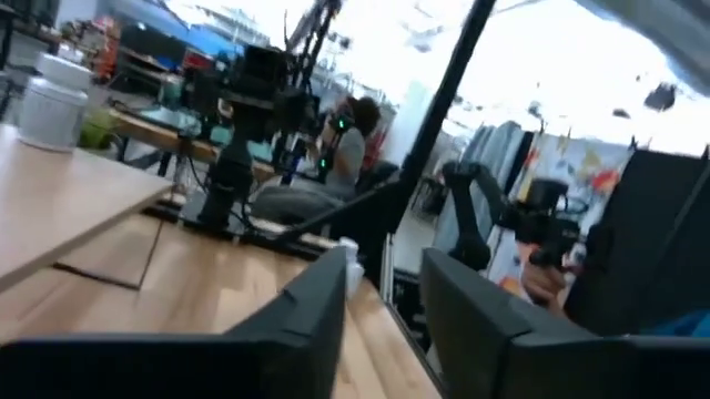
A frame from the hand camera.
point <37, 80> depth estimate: 14.2 inches.
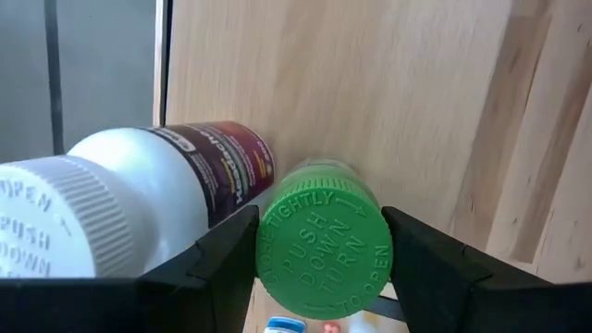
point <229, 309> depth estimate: 2.9 inches.
